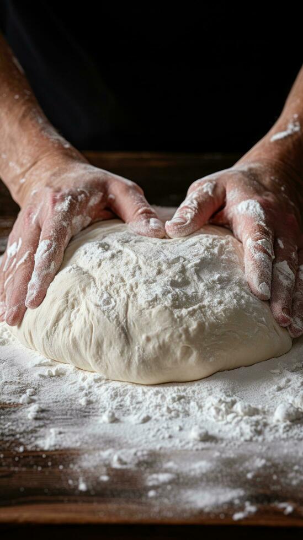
A string stretched from point (37, 165) to the round dough ball at (152, 307) would measure 259 mm.
From the look of it, point (177, 399) is 674 mm from the camera.
The round dough ball at (152, 307) has a depth from the camera of 702 mm.
Measured from the camera, point (96, 362) is 703 mm away.
For point (279, 453) versus point (37, 165), the deeper object is point (37, 165).
